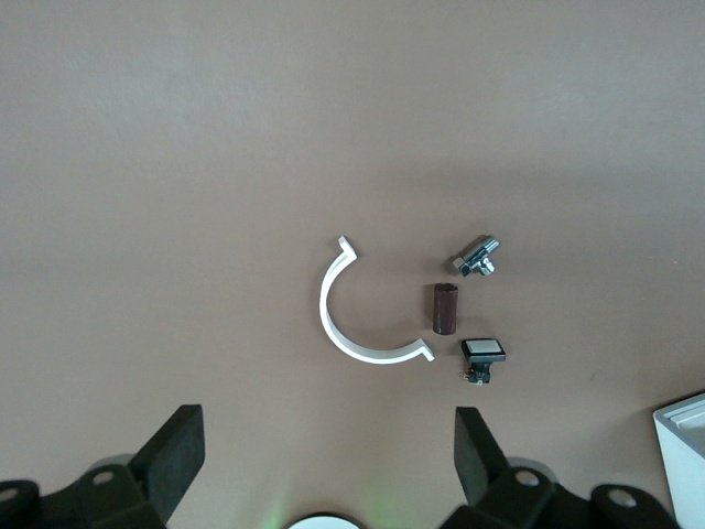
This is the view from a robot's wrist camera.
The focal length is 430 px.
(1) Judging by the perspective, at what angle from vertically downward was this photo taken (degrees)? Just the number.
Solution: 18
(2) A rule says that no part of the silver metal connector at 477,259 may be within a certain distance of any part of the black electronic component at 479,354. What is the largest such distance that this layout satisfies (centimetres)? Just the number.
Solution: 9.4
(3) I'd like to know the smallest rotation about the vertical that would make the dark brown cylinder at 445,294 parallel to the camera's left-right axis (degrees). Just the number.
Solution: 90
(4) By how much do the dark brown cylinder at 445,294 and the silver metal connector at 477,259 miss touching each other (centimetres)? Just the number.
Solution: 1.7
